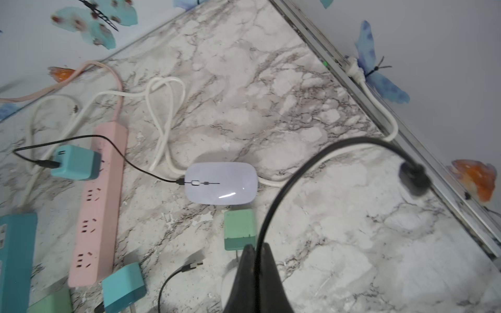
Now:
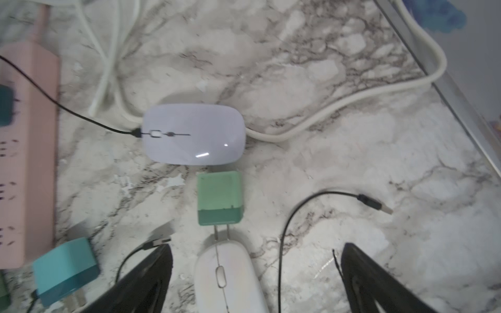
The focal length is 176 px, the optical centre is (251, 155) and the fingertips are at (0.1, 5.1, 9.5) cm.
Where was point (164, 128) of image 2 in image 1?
[202, 178]
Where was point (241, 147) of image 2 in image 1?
[254, 191]
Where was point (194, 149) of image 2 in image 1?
[221, 193]
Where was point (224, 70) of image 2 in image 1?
[241, 136]
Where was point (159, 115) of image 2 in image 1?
[198, 170]
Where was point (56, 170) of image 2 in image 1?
[119, 210]
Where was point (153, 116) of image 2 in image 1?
[194, 171]
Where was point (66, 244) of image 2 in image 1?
[126, 266]
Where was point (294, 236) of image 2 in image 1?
[296, 260]
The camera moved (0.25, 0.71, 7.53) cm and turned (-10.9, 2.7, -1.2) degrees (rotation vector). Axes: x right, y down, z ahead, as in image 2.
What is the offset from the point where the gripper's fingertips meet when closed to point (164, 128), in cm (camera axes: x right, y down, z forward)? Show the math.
In image 1: (202, 178)
Lens distortion: small
With the camera's turn undone = (202, 178) rotated by (10.9, -2.7, 1.2) degrees = (193, 143)
Disparity in x = 193 - 164 = 29 px
Pixels from centre = 193 - 251 = -58 px
Depth = (focal length · move right - pixels from centre · move ahead) / disparity = (176 · 0.25 - (-58) · 7.53) / 29 = (44 - (-436.74)) / 29 = 480.74 / 29 = 16.6 cm
Right of the camera ≈ -8.3 cm
Down from the camera ≈ -2.4 cm
From the fingertips = (right, down, depth) - fingertips = (-8.3, -2.4, 16.6) - (0.1, 5.1, 9.5) = (-8.4, -7.5, 7.1) cm
Would the fingertips close on that exact spot? no
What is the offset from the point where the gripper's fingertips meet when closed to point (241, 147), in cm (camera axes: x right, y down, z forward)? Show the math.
In image 1: (254, 191)
Lens distortion: small, but non-square pixels can throw off triangulation
Estimated depth ≈ 17.7 cm
Right of the camera = (x - centre x) · depth / focal length = (241 - 251) · 17.7 / 176 = -1.0 cm
Down from the camera = (y - centre y) · depth / focal length = (147 - 155) · 17.7 / 176 = -0.8 cm
From the fingertips = (right, down, depth) - fingertips = (-1.0, -0.8, 17.7) - (0.1, 5.1, 9.5) = (-1.1, -5.9, 8.2) cm
Would the fingertips close on that exact spot? no
